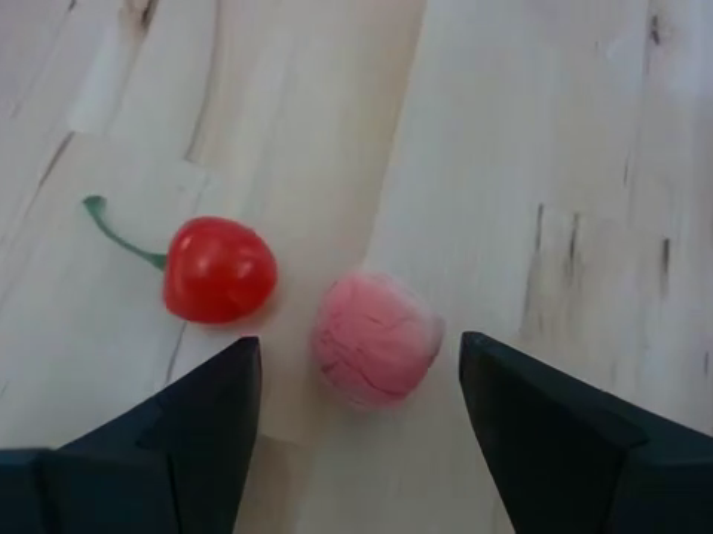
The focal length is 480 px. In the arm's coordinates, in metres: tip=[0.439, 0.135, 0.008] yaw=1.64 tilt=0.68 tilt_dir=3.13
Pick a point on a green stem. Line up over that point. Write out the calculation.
Green stem: pixel (95, 202)
Where the gripper would land: (358, 355)
Gap right in the picture ~ -0.066 m
Gap up in the picture ~ 0.041 m
Picture right, in the arm's axes = (cos(yaw), sin(yaw)) = (cos(1.64), sin(1.64)) = (-0.069, 0.998)
Picture up, in the arm's axes = (-sin(yaw), cos(yaw)) = (-0.998, -0.069)
Move = gap right * picture right + gap up * picture up = -0.066 * (-0.069, 0.998) + 0.041 * (-0.998, -0.069) = (-0.036, -0.069) m
Target = tip + move = (0.439, 0.135) + (-0.036, -0.069) = (0.403, 0.066) m
Distance to move = sqrt((-0.036)**2 + (-0.069)**2) = 0.078 m
Already lined up (within 0.02 m)? 0.078 >= 0.02, so no
